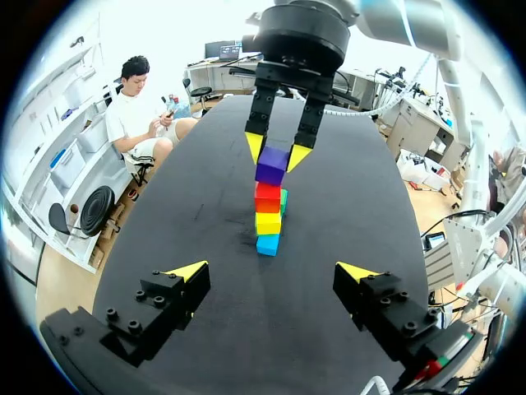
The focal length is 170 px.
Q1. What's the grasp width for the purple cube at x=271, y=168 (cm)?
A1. 3.1 centimeters

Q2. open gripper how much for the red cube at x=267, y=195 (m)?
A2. 0.029 meters

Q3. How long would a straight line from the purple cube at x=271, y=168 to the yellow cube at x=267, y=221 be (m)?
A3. 0.068 meters

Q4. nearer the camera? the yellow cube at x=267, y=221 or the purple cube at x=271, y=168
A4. The purple cube

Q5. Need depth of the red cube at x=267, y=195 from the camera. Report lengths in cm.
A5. 20.1 centimeters

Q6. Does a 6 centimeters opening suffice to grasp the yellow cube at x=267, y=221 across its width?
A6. Yes

